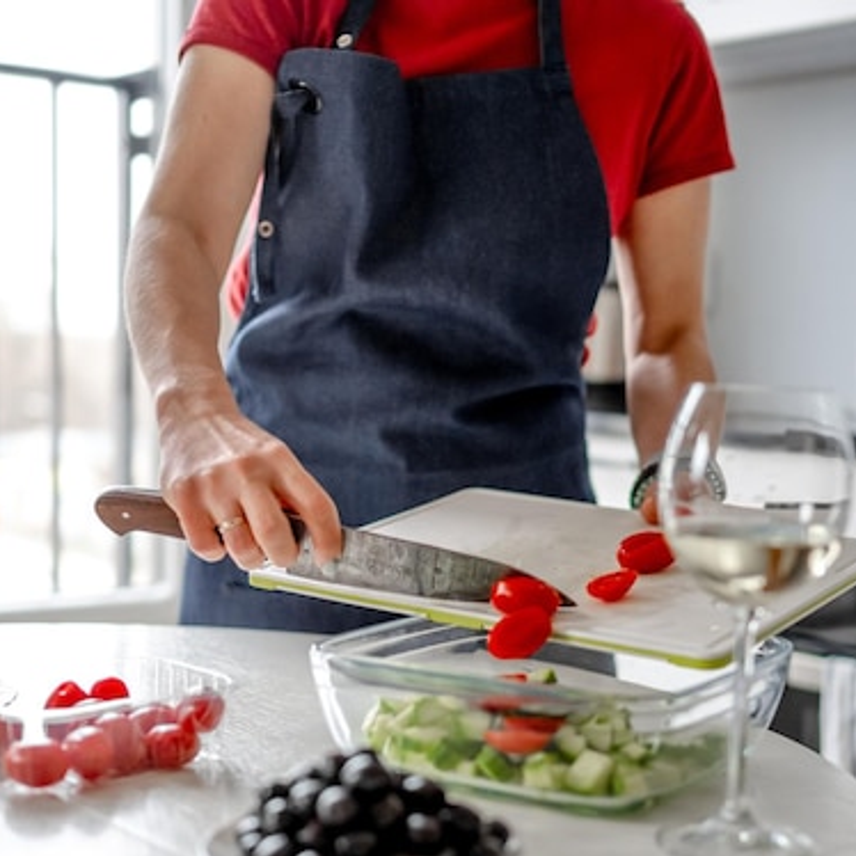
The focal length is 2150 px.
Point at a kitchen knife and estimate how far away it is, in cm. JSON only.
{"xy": [353, 557], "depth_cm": 118.3}
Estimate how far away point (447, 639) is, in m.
1.186
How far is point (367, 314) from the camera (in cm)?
155.1
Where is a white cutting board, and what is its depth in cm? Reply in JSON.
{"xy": [573, 568], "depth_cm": 124.0}
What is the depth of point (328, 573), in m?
1.192
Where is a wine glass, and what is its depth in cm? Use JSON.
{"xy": [747, 552], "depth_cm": 96.8}
